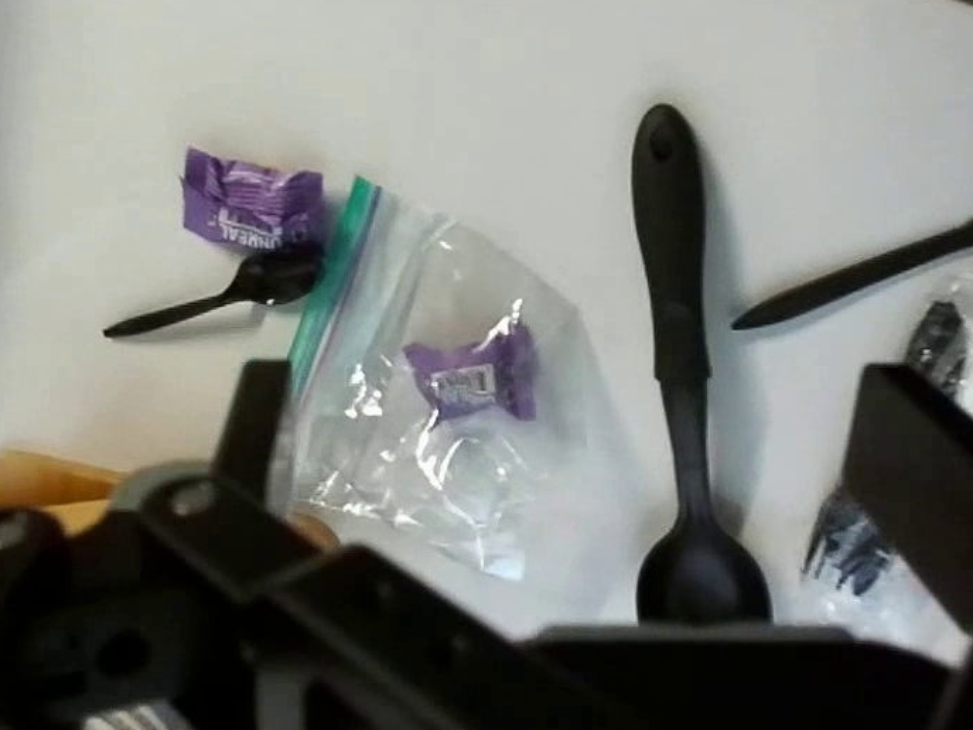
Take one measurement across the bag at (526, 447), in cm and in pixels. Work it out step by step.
True span: about 19.1 cm
Edges: (306, 334), (646, 510)
Apparent span = sqrt((646 - 306)^2 + (510 - 334)^2) = 383 px
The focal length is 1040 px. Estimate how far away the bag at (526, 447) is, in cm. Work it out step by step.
Depth = focal length * true span / apparent span = 1040 * 19.1 / 383 = 51.9 cm
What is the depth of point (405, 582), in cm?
9.4
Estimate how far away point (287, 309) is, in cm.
52.5
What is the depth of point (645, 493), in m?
0.514
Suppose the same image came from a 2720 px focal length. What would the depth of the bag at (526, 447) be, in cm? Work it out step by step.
Depth = focal length * true span / apparent span = 2720 * 19.1 / 383 = 135.6 cm
